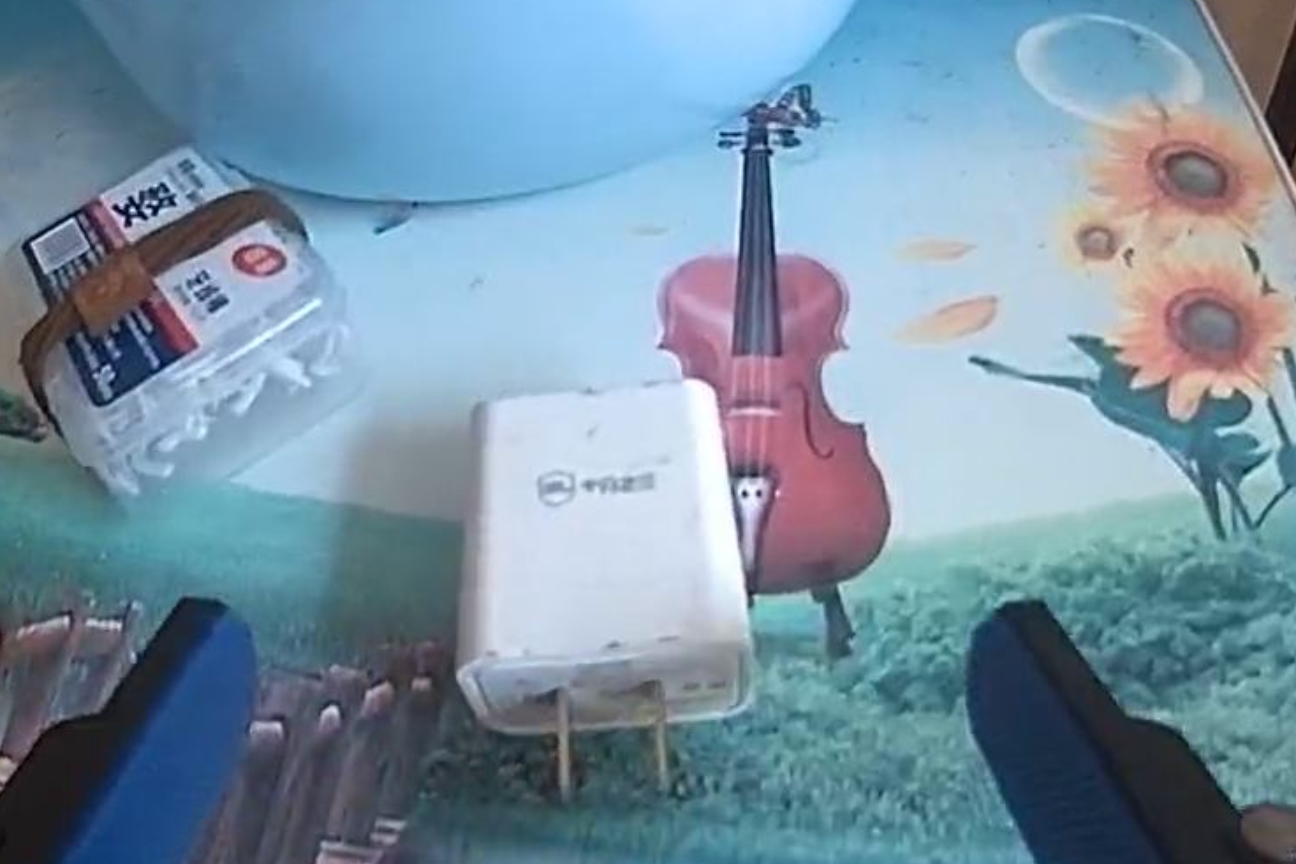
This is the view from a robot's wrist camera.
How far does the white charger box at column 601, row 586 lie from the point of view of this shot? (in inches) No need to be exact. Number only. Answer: 5
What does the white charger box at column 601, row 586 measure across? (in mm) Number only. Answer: 37
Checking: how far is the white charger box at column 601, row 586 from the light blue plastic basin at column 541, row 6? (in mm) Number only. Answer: 94
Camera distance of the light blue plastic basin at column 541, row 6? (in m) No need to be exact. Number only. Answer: 0.17
